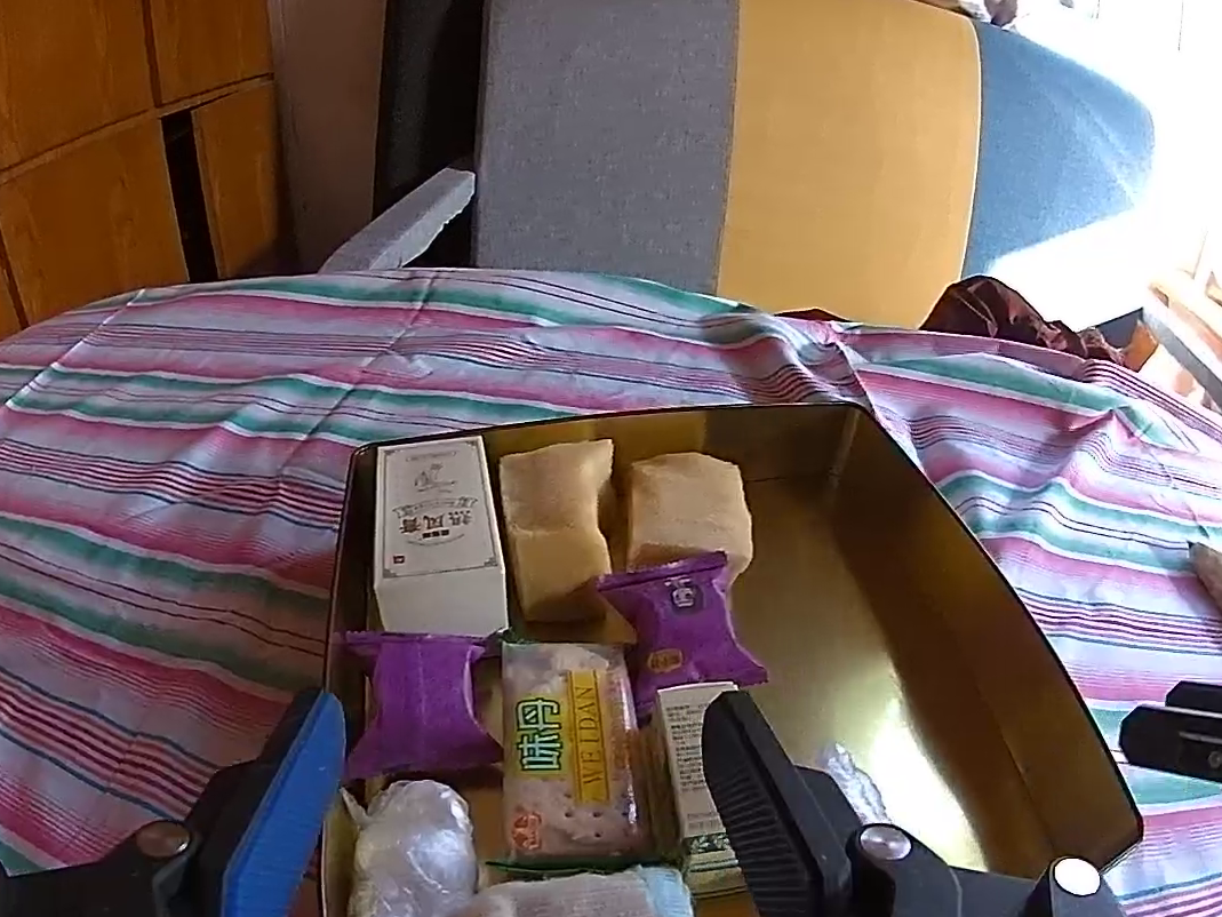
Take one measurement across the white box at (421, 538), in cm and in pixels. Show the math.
Actual span ≈ 5.2 cm
Endpoints: (372, 541), (499, 535)
Span in the image = √((499 − 372)² + (541 − 535)²) = 127 px
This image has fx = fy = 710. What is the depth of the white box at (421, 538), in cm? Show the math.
Depth = focal length × actual span ÷ span in the image = 710 × 5.2 ÷ 127 = 29.1 cm
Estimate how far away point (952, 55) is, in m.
0.72
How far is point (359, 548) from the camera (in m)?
0.30
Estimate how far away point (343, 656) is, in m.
0.25
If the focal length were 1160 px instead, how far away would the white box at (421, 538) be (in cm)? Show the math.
Depth = focal length × actual span ÷ span in the image = 1160 × 5.2 ÷ 127 = 47.5 cm
